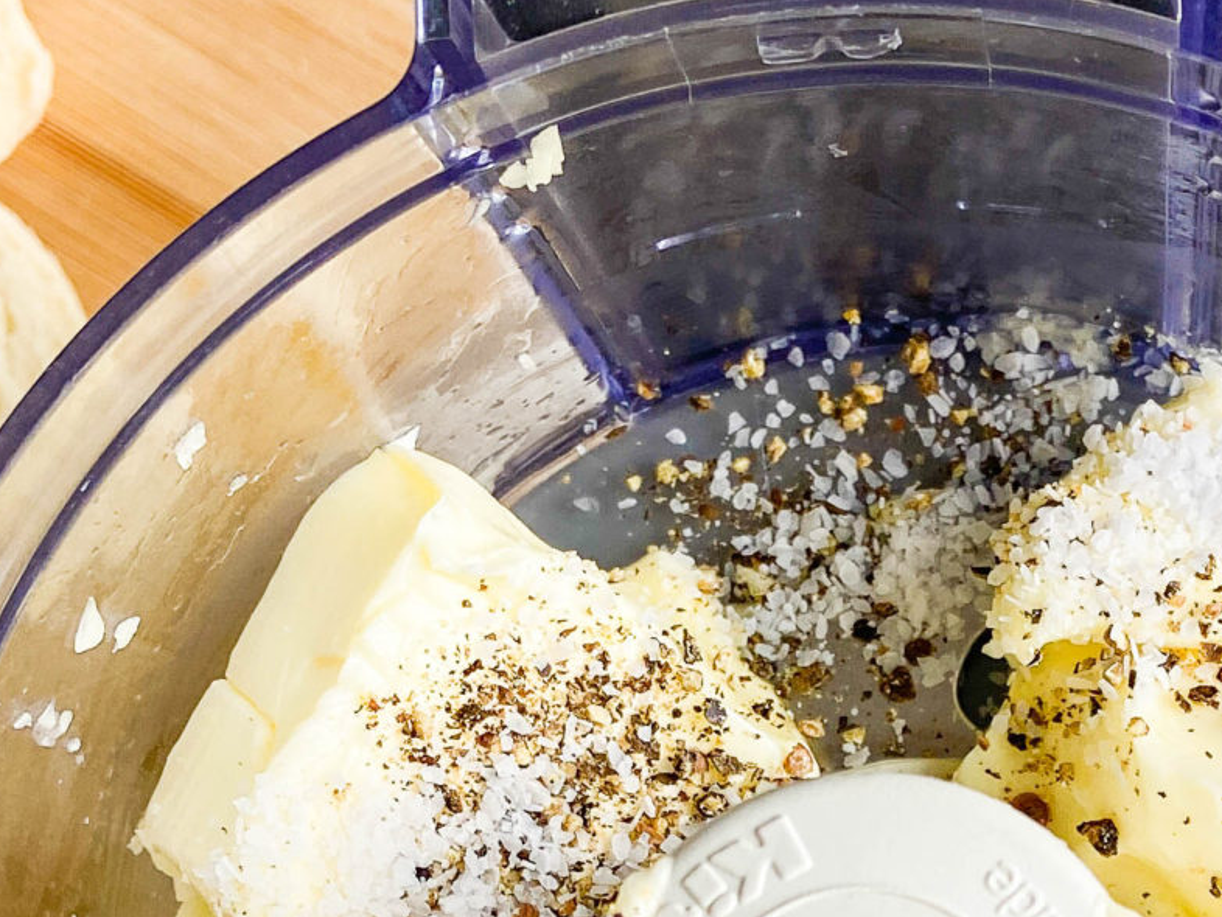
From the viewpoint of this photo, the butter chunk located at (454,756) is 33.2 centimeters away.
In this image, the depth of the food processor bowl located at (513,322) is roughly 37.7 centimeters.
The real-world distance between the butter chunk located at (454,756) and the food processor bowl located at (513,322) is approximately 6.3 centimeters.
